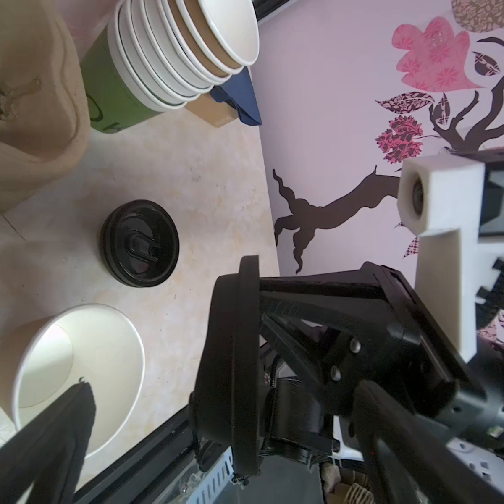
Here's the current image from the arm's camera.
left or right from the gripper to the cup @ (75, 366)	left
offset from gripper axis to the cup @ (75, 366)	132 millimeters left; 124 millimeters down
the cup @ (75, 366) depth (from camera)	258 millimeters
